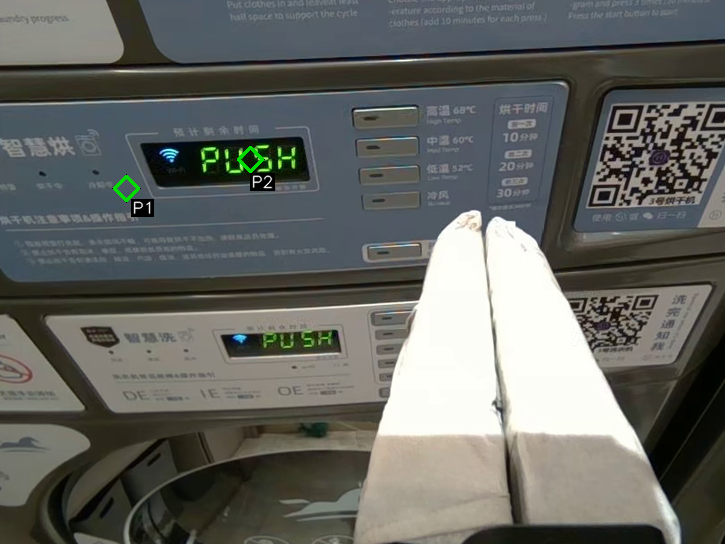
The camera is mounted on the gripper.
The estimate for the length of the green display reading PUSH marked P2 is 6.9 centimetres.
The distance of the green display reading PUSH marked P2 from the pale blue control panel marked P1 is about 6.0 centimetres.
